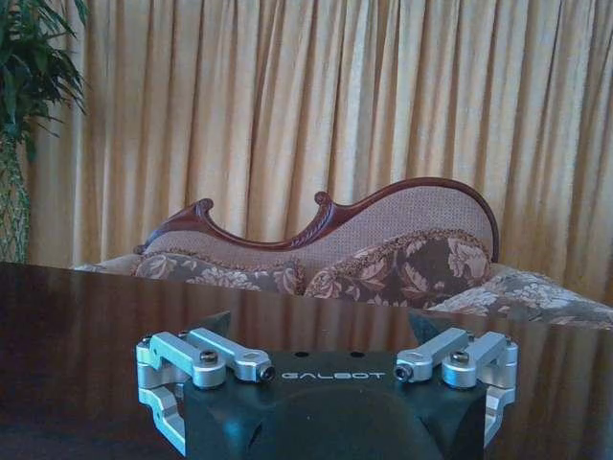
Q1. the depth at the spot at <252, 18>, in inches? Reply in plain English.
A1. Seen from the camera, the spot at <252, 18> lies at a depth of 87.3 inches.

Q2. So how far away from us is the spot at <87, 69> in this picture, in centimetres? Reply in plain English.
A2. In this image, the depth of the spot at <87, 69> is roughly 233.6 centimetres.

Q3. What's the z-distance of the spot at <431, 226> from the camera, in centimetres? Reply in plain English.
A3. The spot at <431, 226> has a depth from the camera of 162.9 centimetres.

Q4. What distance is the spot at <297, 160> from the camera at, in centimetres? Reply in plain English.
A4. The distance between the lens and the spot at <297, 160> is 228.5 centimetres.

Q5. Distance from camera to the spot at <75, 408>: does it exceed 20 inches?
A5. nope

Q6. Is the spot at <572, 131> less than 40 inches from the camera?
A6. nope

